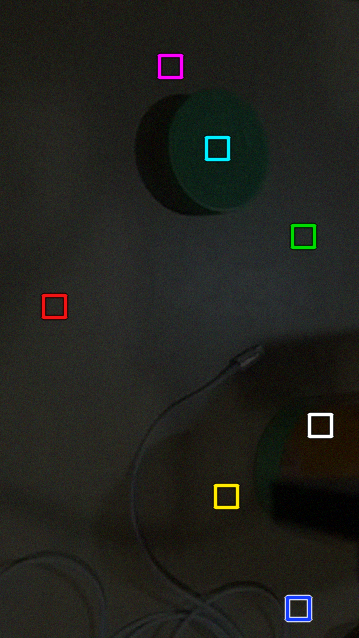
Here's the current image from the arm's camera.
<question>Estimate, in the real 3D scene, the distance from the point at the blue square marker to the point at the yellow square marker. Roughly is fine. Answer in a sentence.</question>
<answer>distance from the point at the blue square marker to the point at the yellow square marker is roughly 10cm</answer>
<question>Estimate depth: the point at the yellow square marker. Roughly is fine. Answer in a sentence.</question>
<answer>From the viewpoint of this photo, the point at the yellow square marker is 55cm away.</answer>
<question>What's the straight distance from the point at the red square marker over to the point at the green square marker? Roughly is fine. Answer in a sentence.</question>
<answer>The 3D distance between the point at the red square marker and the point at the green square marker comes to 18cm.</answer>
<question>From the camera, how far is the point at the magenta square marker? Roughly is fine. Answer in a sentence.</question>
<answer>In this image, the depth of the point at the magenta square marker is roughly 53cm.</answer>
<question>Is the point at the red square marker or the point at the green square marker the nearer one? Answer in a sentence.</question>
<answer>Looking at the point at the red square marker and the point at the green square marker, the camera sits closer to the point at the red square marker.</answer>
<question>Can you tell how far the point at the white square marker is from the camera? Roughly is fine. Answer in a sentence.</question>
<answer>Seen from the camera, the point at the white square marker lies at a depth of 52cm.</answer>
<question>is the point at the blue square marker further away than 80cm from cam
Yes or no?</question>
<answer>no</answer>
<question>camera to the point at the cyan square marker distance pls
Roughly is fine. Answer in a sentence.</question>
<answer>The z-distance from the camera to the point at the cyan square marker is 53cm.</answer>
